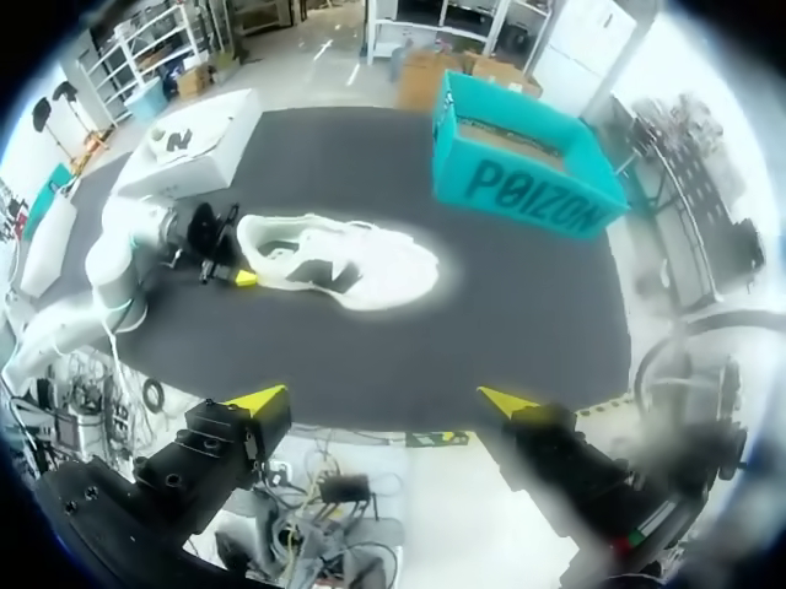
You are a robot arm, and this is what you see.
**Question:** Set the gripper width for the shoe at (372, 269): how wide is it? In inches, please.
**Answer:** The shoe at (372, 269): about 4.0 inches.

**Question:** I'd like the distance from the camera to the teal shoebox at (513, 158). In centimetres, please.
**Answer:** That's 32.3 centimetres.

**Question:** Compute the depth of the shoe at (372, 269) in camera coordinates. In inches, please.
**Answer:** About 13.4 inches from the camera.

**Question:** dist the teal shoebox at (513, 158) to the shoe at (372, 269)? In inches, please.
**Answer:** Around 11.0 inches, point to point.

